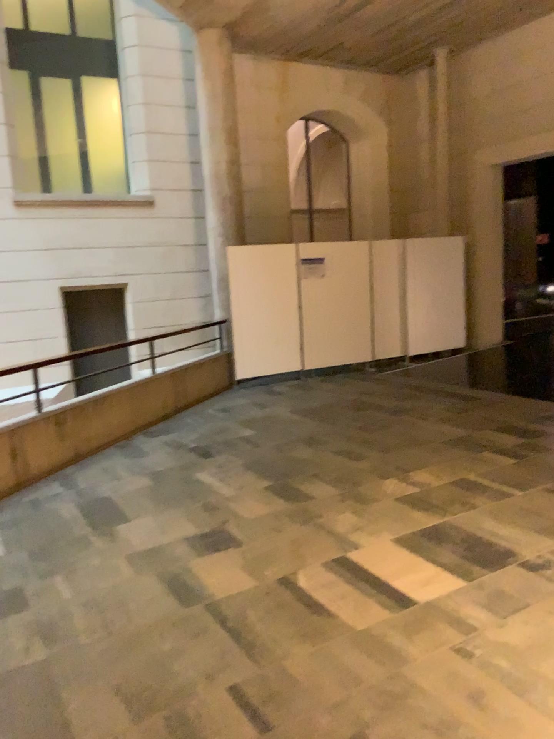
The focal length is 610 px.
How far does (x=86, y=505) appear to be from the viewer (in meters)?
4.30

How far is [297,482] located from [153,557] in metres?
1.39

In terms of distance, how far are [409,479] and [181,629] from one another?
7.23 ft

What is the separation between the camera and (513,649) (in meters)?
2.46

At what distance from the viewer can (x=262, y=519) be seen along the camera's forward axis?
389cm

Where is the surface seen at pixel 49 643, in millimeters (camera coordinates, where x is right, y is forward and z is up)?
(-1013, 2699, -1221)

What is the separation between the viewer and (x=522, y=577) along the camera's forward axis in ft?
9.90

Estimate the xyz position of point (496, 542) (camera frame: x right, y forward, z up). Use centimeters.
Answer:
(121, 338, -97)

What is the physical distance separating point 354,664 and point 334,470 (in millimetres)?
2328

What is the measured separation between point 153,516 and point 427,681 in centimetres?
222

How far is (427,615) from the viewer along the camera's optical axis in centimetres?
274

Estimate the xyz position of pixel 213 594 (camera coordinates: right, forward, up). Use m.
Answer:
(-0.32, 3.01, -1.12)

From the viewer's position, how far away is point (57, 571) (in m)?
3.36

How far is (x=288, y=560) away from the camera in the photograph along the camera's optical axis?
10.9ft

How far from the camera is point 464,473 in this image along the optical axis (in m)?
4.44

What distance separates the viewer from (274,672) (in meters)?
2.40
